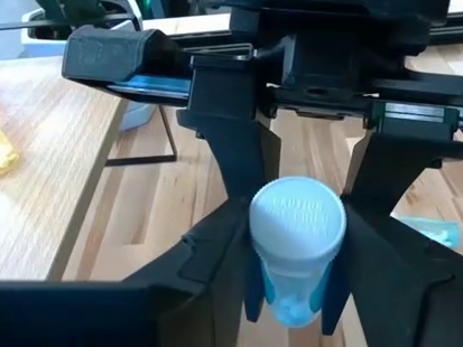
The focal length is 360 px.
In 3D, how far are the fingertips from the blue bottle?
The gap between the jaw tips and the blue bottle is about 2.1 cm.
